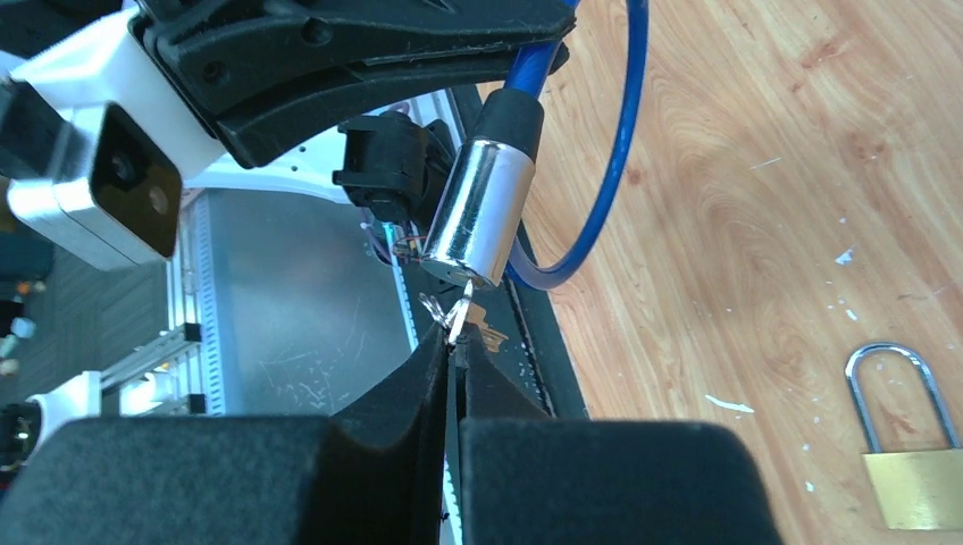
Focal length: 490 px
(1) Moving straight from the camera at a steady speed, which of the brass padlock or the chrome cylinder seen at (x=476, y=221) would be reached sooner?
Solution: the chrome cylinder
(2) If an outpainting tool extended the scene outward past the brass padlock, away from the chrome cylinder seen at (x=476, y=221), which border would grow, left or right?
Solution: right
(3) If the arm carries something sideways from the brass padlock to the chrome cylinder seen at (x=476, y=221), which direction does it move across the picture, right or left?
Solution: left
(4) If the brass padlock and the chrome cylinder seen at (x=476, y=221) were towed in a line straight toward the camera, would the chrome cylinder seen at (x=476, y=221) be in front?
Solution: yes
